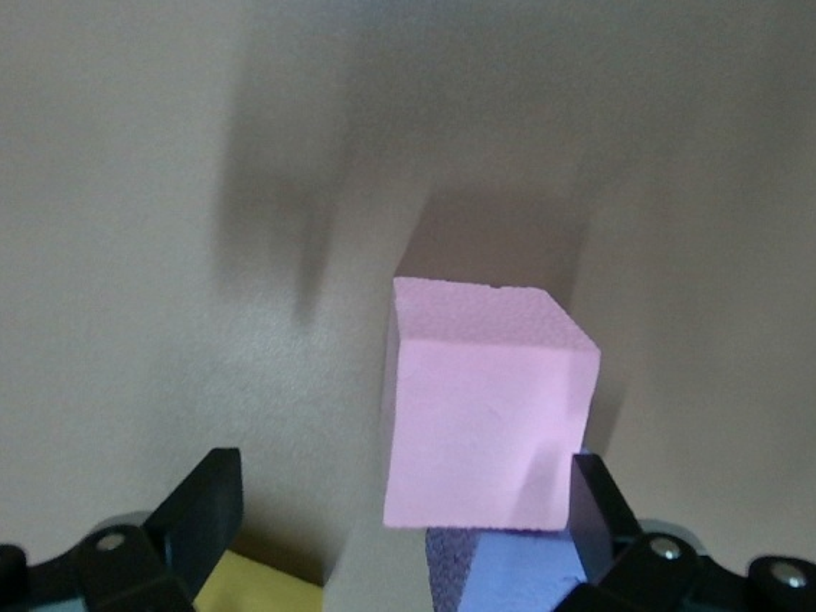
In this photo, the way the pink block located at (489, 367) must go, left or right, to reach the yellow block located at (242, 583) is left.
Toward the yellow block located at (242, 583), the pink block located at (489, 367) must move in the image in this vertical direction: down.
